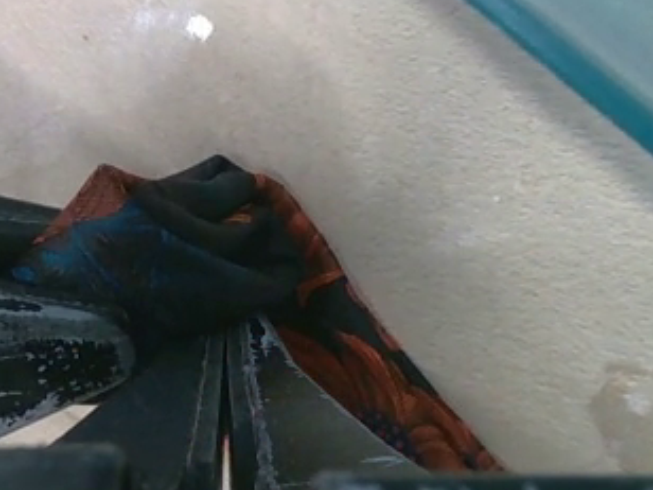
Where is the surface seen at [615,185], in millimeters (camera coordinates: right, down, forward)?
(43, -9, 130)

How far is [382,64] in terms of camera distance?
0.139 m

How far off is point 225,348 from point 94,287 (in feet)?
0.068

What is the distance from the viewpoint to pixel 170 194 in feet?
0.406

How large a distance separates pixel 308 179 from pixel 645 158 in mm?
54

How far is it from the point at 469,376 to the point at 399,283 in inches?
0.75

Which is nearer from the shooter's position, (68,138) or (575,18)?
(575,18)

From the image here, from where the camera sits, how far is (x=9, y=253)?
3.98 inches

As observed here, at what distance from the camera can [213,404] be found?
0.308 ft

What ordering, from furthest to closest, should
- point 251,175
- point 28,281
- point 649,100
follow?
point 251,175
point 649,100
point 28,281

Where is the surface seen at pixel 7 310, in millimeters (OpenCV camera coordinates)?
(-37, 8, 94)

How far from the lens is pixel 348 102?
0.466ft

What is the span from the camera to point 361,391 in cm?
14.3

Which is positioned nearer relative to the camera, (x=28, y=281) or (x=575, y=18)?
(x=28, y=281)

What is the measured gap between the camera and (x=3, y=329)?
9.5 cm

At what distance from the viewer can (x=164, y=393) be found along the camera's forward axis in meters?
0.096

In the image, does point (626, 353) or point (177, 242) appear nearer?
point (177, 242)

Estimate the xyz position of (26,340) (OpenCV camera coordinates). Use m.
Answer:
(-0.036, 0.012, 0.098)

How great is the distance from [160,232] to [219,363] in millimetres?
19

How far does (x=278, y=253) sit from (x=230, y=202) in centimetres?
1.2

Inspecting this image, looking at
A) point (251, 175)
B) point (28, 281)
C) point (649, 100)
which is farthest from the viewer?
point (251, 175)

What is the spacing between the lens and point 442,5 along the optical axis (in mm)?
134

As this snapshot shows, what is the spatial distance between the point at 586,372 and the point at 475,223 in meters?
0.029
